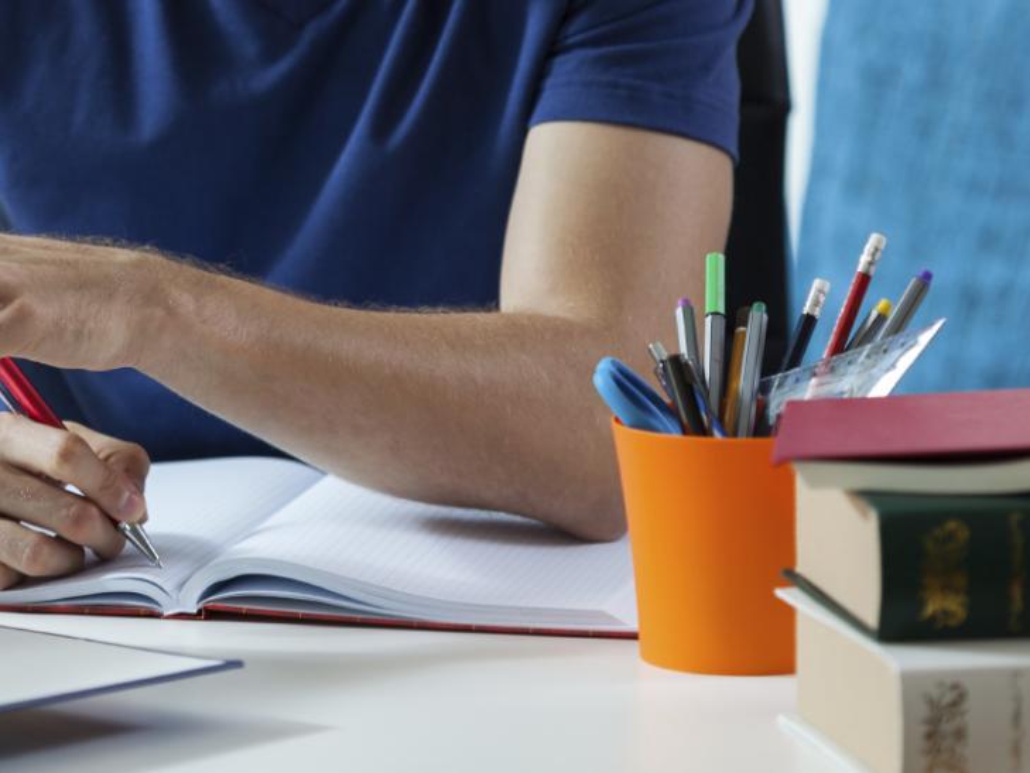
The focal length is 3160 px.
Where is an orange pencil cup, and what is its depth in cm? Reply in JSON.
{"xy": [708, 549], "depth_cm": 124.0}
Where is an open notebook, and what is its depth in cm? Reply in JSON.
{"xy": [346, 561], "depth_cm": 139.3}
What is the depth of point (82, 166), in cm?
190.0
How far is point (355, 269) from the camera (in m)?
1.922
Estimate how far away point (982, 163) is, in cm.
200.1
